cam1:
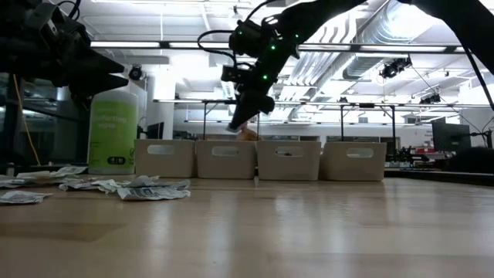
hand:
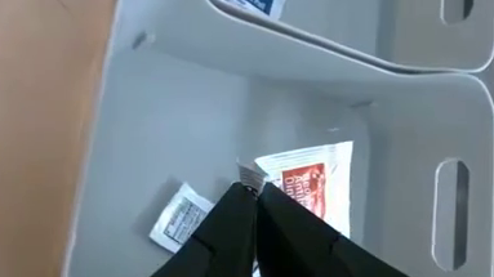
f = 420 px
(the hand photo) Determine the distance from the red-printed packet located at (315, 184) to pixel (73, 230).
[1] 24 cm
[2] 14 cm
[2]
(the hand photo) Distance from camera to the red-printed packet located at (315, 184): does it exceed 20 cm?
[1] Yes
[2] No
[1]
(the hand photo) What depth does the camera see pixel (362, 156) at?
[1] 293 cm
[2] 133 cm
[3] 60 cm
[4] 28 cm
[4]
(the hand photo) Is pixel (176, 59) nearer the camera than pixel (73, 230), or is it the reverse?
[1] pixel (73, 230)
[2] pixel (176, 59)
[1]
